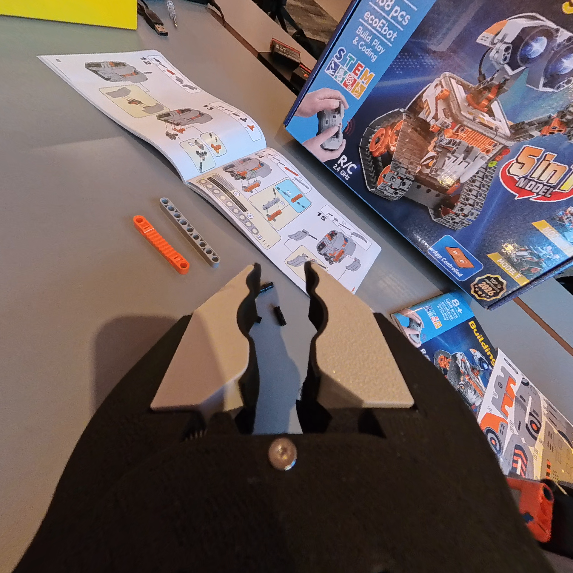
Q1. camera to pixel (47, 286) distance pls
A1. 0.14 metres

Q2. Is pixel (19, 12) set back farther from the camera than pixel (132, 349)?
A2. yes

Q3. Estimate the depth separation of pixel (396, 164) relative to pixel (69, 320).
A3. 0.11 metres

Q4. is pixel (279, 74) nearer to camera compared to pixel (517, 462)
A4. no

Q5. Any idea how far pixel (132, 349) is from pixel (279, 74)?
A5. 0.48 metres

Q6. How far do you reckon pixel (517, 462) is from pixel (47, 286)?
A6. 0.39 metres

